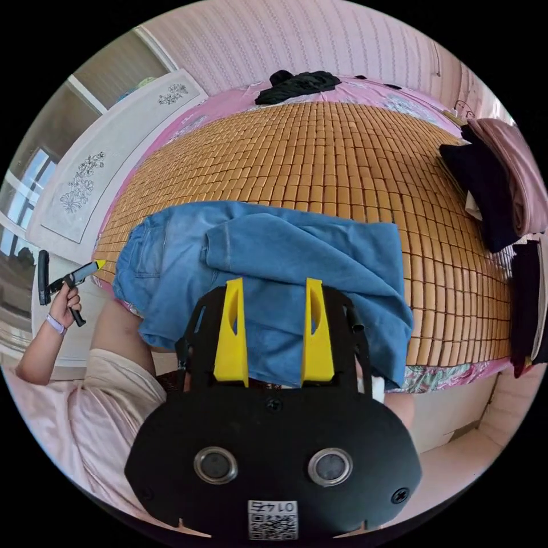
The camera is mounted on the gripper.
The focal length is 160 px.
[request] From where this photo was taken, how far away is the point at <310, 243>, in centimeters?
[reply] 19.5 cm
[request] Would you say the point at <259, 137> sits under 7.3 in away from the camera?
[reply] no
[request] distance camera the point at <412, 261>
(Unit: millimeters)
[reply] 181 mm
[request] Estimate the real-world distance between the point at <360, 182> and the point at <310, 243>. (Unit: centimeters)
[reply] 17.9 cm
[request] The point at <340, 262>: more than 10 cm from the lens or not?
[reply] yes
